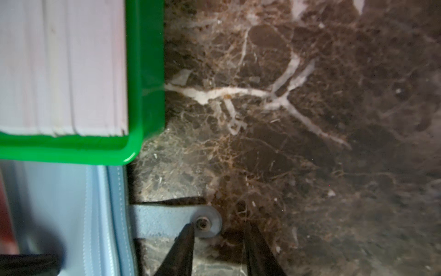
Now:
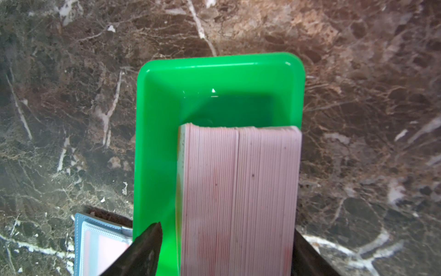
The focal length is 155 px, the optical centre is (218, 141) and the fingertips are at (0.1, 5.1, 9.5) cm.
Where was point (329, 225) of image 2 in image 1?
[237, 68]
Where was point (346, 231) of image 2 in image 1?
[256, 68]
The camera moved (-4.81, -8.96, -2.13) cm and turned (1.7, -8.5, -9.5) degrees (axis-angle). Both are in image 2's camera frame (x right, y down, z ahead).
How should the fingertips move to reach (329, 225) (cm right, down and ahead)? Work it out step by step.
Same point in image 1: (237, 68)
Lens distortion: small
Without the rotation = (237, 68) rotated by (-1.7, 8.5, 9.5) degrees = (272, 77)
Parallax in y = 77 - 225 = -148 px
Pixels from centre = 77 - 141 = -64 px
Depth = (focal length * move down - pixels from centre * move ahead) / parallax = (155 * (-8.96) - (-64) * (-2.13)) / (-148) = (-1388.8 - 136.32) / (-148) = -1525.12 / (-148) = 10.3 cm
Right of the camera ~ 7.4 cm
Down from the camera ~ 5.2 cm
Offset = (right, down, depth) - fingertips = (7.4, 5.2, 10.3) - (0.1, 5.1, 9.5) = (7.3, 0.1, 0.8) cm
Would the fingertips close on that exact spot? no
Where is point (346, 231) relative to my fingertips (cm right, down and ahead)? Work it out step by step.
Same point in image 1: (256, 68)
Lens distortion: small
Without the rotation = (256, 68) rotated by (-1.7, 8.5, 9.5) degrees = (293, 79)
Parallax in y = 79 - 231 = -152 px
Pixels from centre = 79 - 141 = -62 px
Depth = (focal length * move down - pixels from centre * move ahead) / parallax = (155 * (-8.96) - (-62) * (-2.13)) / (-152) = (-1388.8 - 132.06) / (-152) = -1520.86 / (-152) = 10.0 cm
Right of the camera ~ 8.3 cm
Down from the camera ~ 5.4 cm
Offset = (right, down, depth) - fingertips = (8.3, 5.4, 10.0) - (0.1, 5.1, 9.5) = (8.2, 0.3, 0.5) cm
Would the fingertips close on that exact spot? no
